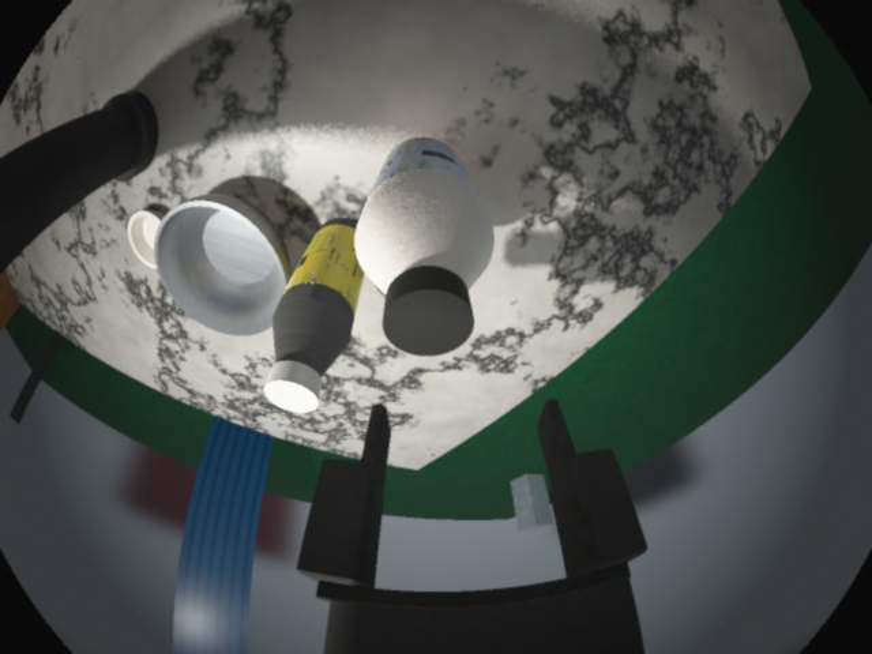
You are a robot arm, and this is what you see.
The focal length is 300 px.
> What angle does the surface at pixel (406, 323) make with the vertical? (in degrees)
90
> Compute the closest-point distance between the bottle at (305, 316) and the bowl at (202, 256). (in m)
0.011
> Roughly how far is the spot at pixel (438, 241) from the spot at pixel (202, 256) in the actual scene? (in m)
0.275
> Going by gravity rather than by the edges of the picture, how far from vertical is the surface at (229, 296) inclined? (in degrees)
40
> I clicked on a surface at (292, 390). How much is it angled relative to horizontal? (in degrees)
1
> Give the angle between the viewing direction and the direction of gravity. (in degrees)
44
